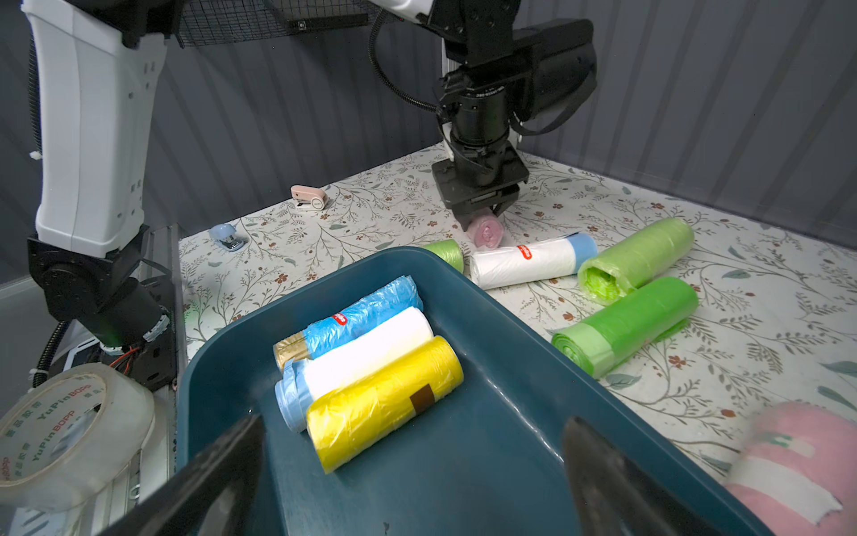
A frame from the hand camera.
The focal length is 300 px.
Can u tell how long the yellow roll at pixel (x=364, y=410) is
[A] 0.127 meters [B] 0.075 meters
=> [A]
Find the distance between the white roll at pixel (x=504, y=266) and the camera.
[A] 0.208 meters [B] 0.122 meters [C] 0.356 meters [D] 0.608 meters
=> [C]
